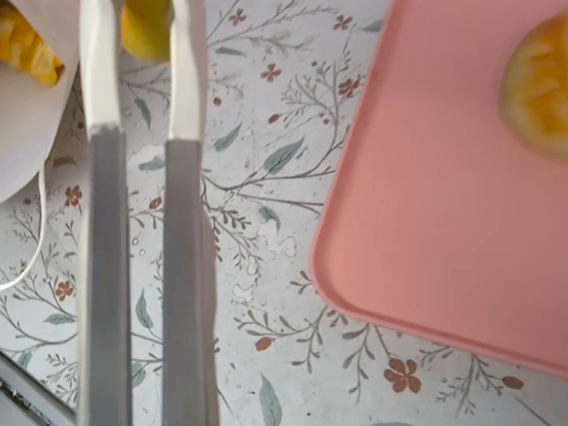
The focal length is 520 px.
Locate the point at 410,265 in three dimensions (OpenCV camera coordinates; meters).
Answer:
(0.065, 0.029, 0.313)

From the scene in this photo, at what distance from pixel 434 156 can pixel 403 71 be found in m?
0.06

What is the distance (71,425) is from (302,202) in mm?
212

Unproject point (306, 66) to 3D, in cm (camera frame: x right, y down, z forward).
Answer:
(1.0, -9.2, 39.0)

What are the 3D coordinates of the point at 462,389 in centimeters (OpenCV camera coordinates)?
(8.5, 8.5, 28.4)

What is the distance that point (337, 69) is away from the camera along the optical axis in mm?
381

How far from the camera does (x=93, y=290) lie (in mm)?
75

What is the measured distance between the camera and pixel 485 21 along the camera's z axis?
14.22 inches

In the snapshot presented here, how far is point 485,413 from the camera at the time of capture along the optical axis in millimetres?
277

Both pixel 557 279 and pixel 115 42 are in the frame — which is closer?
pixel 115 42

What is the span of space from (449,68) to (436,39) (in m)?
0.02

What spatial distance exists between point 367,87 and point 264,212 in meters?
0.09

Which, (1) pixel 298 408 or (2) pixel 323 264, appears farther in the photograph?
(2) pixel 323 264

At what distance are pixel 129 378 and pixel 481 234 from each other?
0.27m

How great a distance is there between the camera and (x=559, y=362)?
0.912ft

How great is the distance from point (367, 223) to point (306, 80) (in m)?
0.11

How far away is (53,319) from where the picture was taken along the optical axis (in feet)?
1.20

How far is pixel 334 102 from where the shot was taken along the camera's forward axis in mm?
372

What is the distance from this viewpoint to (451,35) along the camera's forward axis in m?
0.36

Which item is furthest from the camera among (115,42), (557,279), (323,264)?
(323,264)

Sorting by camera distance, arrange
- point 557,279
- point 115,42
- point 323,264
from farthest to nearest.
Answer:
point 323,264 → point 557,279 → point 115,42

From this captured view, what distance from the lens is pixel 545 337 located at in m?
0.28
